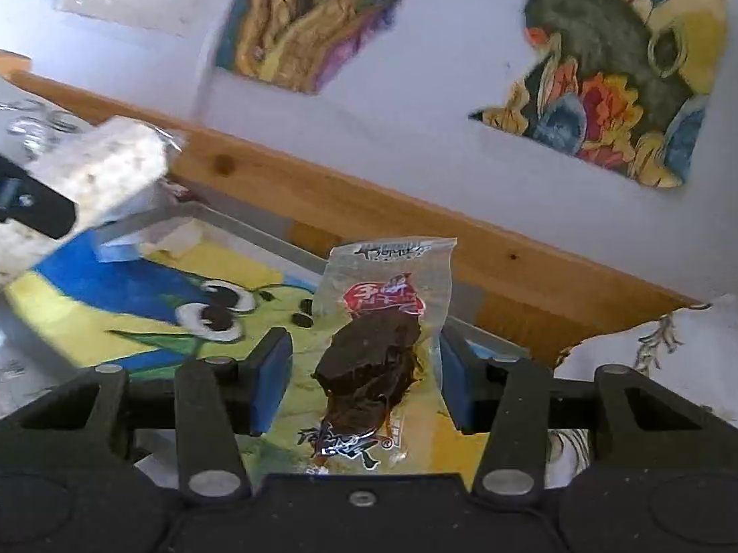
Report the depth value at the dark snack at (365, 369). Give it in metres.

About 0.130 metres

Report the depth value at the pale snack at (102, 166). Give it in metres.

About 0.214 metres

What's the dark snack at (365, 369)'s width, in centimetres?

About 2.5 centimetres

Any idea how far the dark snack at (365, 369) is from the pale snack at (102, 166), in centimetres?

About 16.4 centimetres

